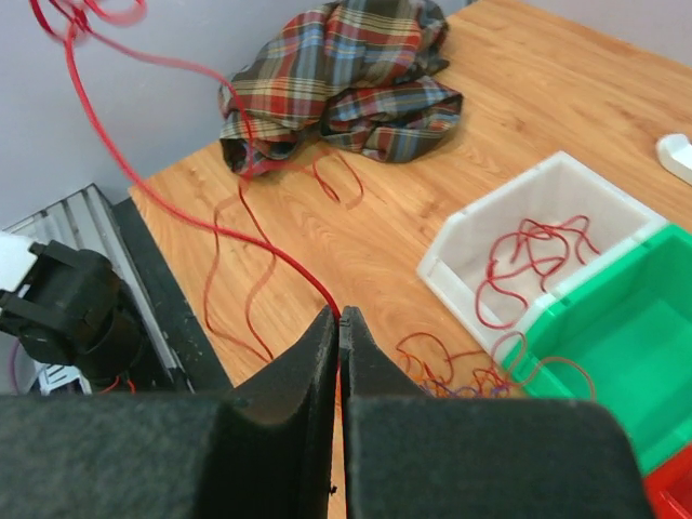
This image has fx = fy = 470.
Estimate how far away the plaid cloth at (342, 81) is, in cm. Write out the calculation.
Actual size ≈ 25.9 cm
Opposite edges: (231, 81), (434, 81)
Apparent size = 434 − 231 = 203 px
Depth = focal length × actual size / apparent size = 470 × 25.9 / 203 = 60.0 cm
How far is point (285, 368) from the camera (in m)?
0.09
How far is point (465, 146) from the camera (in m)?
0.59
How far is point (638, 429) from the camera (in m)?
0.36
